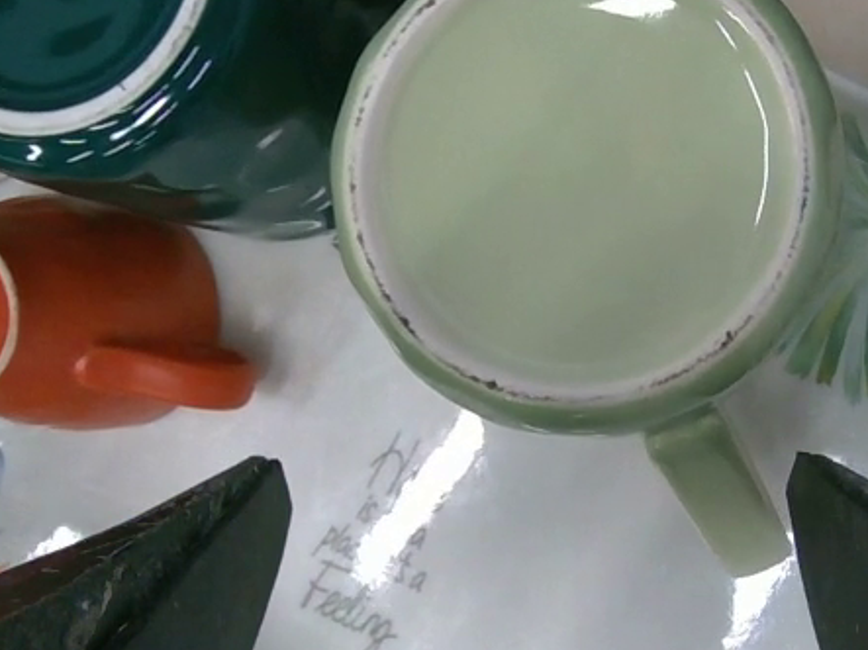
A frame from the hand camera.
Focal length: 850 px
Which side of the light green mug near (590, 157), right or left in the camera view, faces away from the small orange mug near (48, 296)?
[1] right
[2] left
[1]
If fog creeps into the image from the bottom edge, which of the small orange mug near (48, 296) or the light green mug near (590, 157) is swallowed first?
[1] the small orange mug
[2] the light green mug
[1]
Which half of the photo could you skip when looking for the small orange mug near (48, 296), left or right?
[1] right
[2] left
[1]
If the photo were rotated a quarter turn counterclockwise, would the light green mug near (590, 157) end up nearer the top or bottom?
[1] top
[2] bottom
[1]
